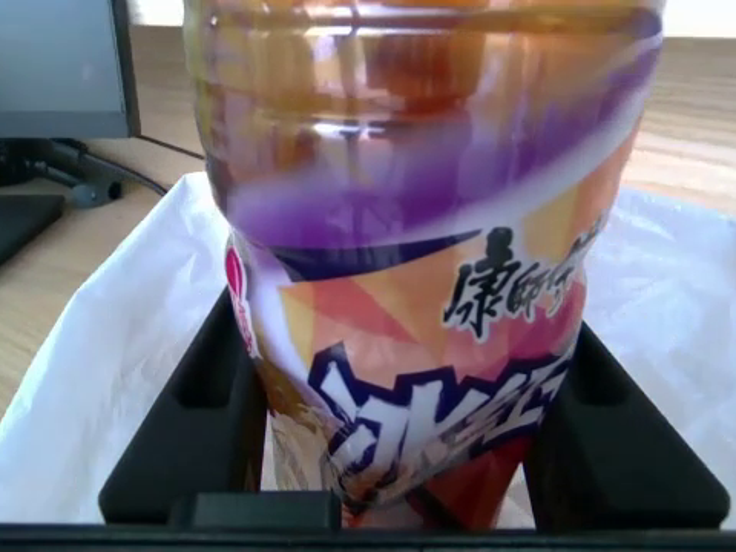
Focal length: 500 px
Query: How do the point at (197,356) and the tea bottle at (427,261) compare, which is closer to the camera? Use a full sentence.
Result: Looking at the point at (197,356) and the tea bottle at (427,261), what sits nearer the lens is the tea bottle at (427,261).
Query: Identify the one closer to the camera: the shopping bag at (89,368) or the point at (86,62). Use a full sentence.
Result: In this photo, of the shopping bag at (89,368) and the point at (86,62), the one closer to the camera is the shopping bag at (89,368).
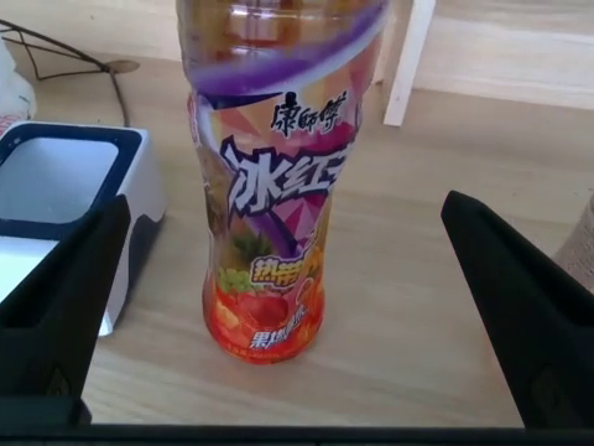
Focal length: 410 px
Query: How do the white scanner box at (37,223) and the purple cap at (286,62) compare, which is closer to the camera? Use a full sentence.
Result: Looking at the white scanner box at (37,223) and the purple cap at (286,62), what sits nearer the lens is the purple cap.
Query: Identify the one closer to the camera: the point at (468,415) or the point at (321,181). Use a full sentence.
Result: In this photo, of the point at (468,415) and the point at (321,181), the one closer to the camera is the point at (321,181).
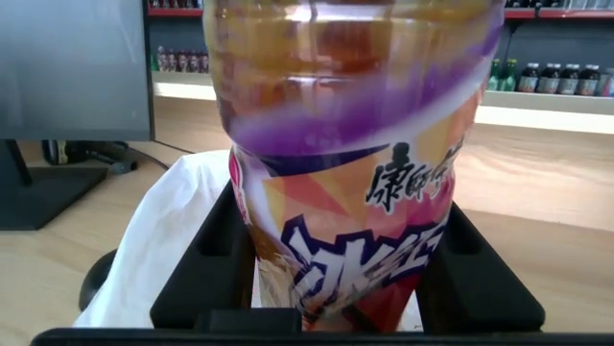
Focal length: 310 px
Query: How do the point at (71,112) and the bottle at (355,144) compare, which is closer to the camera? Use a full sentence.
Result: Looking at the point at (71,112) and the bottle at (355,144), what sits nearer the lens is the bottle at (355,144).
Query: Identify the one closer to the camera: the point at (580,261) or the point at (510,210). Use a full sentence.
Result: In this photo, of the point at (580,261) and the point at (510,210), the one closer to the camera is the point at (580,261).
